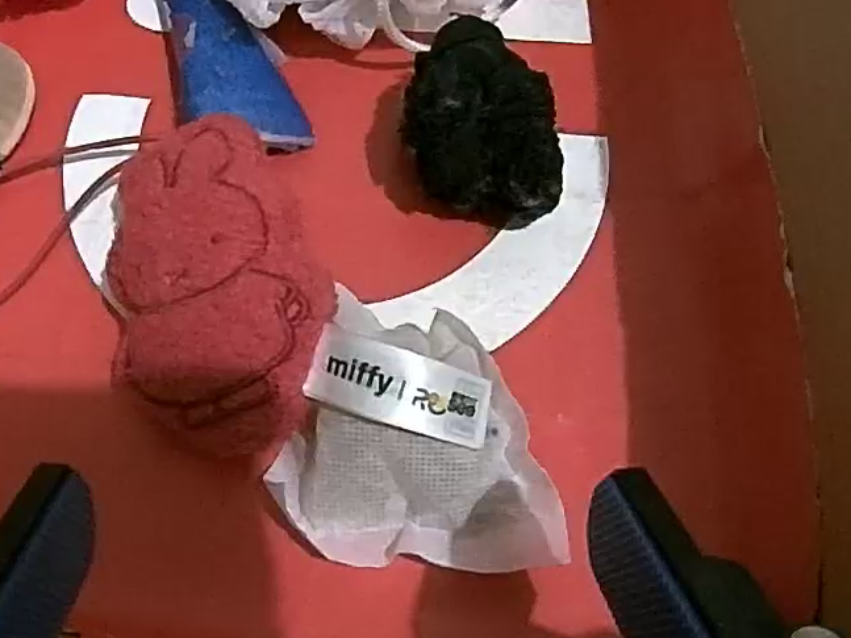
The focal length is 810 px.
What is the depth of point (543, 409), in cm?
16.0
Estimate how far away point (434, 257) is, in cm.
18.0
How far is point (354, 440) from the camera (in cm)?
14.1
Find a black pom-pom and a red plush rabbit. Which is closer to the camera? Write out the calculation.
Black pom-pom: pixel (476, 113), depth ~ 16.2 cm
Red plush rabbit: pixel (221, 291), depth ~ 14.2 cm
Depths: 14.2 < 16.2
Closer: red plush rabbit
